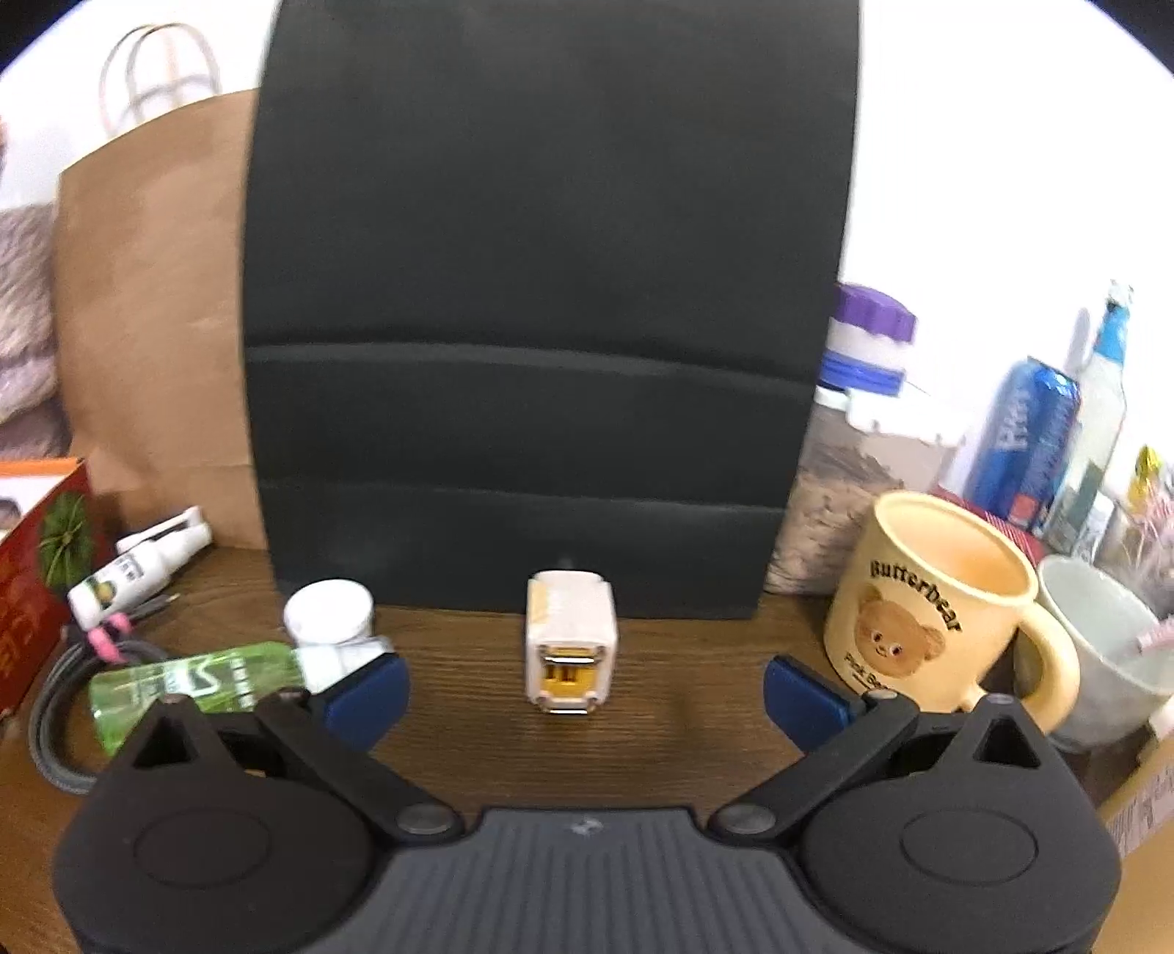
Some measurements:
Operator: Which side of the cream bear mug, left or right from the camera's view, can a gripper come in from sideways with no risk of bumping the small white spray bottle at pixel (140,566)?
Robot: right
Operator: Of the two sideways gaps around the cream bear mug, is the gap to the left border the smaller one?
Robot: no
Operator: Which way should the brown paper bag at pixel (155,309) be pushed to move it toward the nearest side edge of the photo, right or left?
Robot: left
